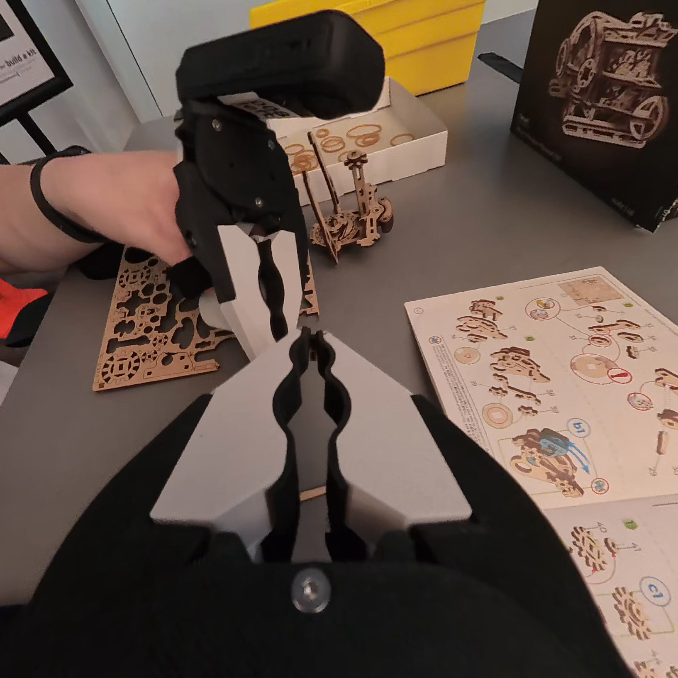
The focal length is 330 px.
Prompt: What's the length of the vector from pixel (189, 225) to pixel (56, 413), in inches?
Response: 7.7in

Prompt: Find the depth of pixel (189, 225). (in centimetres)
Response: 17.4cm

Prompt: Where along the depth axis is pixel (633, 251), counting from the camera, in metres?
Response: 0.263m

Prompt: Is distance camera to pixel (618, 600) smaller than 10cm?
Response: Nope

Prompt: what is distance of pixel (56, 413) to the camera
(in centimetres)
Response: 24.1cm

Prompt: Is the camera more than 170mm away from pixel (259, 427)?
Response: Nope

